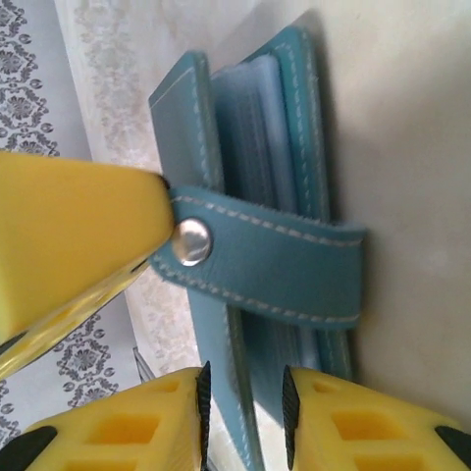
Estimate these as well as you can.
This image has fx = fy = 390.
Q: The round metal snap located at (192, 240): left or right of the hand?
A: Left
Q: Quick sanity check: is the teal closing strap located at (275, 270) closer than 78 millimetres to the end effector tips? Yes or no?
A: Yes
